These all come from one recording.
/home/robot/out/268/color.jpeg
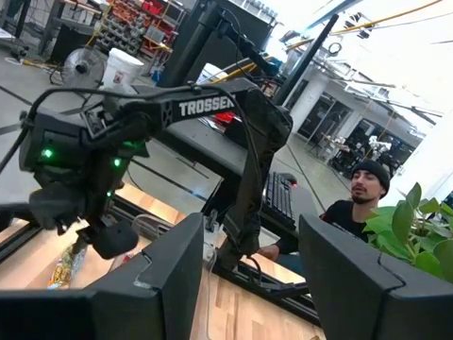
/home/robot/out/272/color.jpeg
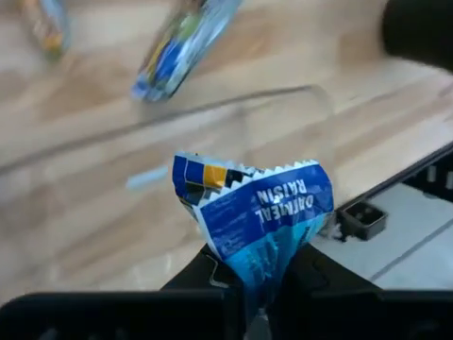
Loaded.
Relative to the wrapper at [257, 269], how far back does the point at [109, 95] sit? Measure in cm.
17.9

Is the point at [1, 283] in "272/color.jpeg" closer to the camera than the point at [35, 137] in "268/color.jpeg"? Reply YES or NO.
YES.

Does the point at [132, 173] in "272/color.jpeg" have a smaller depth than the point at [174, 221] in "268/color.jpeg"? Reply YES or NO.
YES.

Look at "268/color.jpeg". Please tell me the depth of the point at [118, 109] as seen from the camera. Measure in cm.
36.9

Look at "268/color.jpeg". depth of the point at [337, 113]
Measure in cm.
504.2

